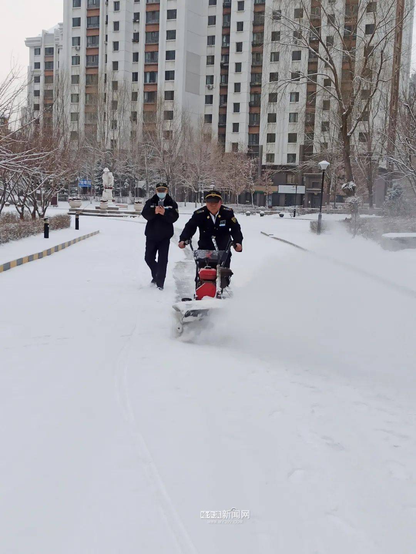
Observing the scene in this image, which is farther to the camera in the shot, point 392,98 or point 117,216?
point 117,216

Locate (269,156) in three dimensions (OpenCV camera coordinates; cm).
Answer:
(743, -1456, 7275)

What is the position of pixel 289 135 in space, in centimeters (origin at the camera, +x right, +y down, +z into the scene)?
(953, -1668, 7069)

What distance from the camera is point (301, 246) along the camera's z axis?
20.2 metres

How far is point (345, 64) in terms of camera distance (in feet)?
202

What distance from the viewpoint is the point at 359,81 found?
2444 cm

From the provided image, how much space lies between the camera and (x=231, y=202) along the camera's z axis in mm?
75125

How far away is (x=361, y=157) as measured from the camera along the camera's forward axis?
42250mm

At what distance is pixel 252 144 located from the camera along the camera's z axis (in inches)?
2950

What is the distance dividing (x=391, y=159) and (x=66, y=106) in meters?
55.4

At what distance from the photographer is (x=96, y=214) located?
150ft

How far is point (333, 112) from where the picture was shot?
37.4 meters

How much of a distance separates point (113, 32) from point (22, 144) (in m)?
64.9

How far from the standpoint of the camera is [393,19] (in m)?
22.8

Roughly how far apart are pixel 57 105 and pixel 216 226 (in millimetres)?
54567

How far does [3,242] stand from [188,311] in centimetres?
1156

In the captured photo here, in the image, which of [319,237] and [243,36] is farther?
[243,36]

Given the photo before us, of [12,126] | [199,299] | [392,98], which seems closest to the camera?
[199,299]

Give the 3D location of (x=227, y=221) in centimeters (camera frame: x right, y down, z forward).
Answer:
(24, -66, 714)

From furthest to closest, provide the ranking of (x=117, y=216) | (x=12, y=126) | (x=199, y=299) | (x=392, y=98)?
1. (x=117, y=216)
2. (x=392, y=98)
3. (x=12, y=126)
4. (x=199, y=299)

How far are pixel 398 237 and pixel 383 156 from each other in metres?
9.43

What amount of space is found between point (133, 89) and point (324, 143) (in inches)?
1347

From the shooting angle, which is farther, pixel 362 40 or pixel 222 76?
pixel 222 76
